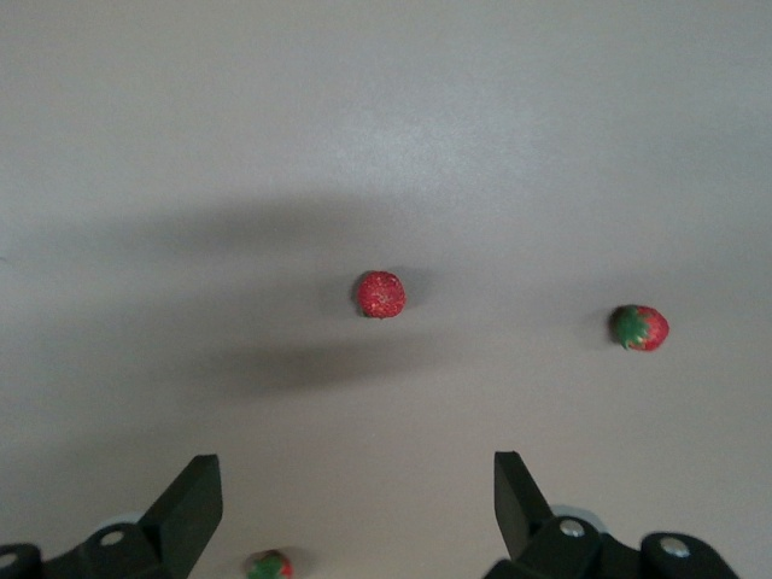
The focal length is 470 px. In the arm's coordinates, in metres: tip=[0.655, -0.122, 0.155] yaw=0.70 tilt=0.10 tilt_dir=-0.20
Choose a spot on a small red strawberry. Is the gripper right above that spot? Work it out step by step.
Small red strawberry: pixel (381, 298)
Spot straight below the gripper: (356, 331)
Error right in the image ≈ 0.017 m
Error up in the image ≈ 0.028 m
Image right, in the arm's axes = (cos(yaw), sin(yaw)) = (cos(0.70), sin(0.70)) = (0.765, 0.644)
Image up, in the arm's axes = (-sin(yaw), cos(yaw)) = (-0.644, 0.765)
Move = error right × image right + error up × image up = 0.017 × (0.765, 0.644) + 0.028 × (-0.644, 0.765) = (-0.005, 0.032) m
Goal = tip + move = (0.655, -0.122) + (-0.005, 0.032) = (0.650, -0.090) m
Length of the move = √((-0.005)² + 0.032²) = 0.032 m
Lined up (within 0.02 m)? 0.032 ≥ 0.02, so no
